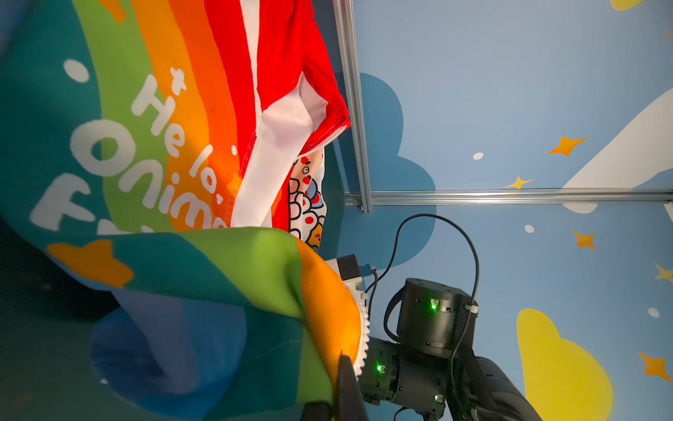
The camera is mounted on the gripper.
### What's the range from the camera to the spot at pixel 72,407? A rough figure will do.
Approximately 13 centimeters

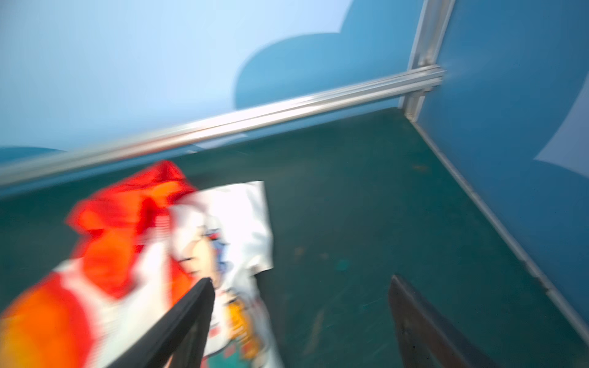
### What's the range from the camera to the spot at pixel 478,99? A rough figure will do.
Approximately 32 centimeters

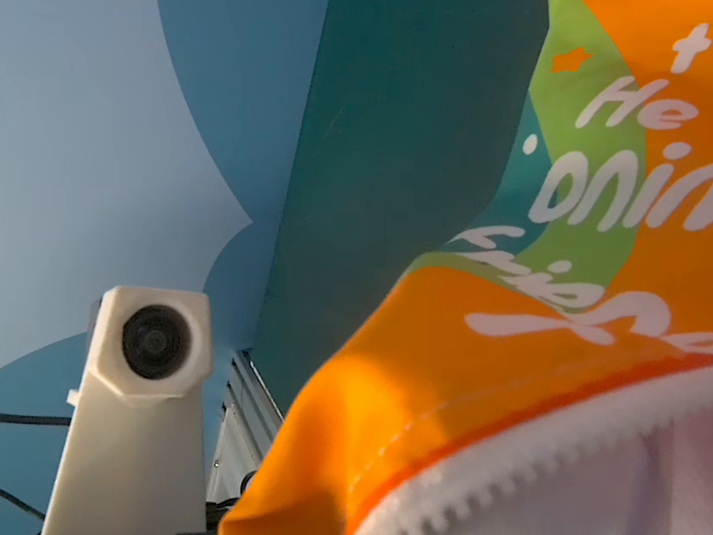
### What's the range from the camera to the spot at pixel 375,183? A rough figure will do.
Approximately 49 centimeters

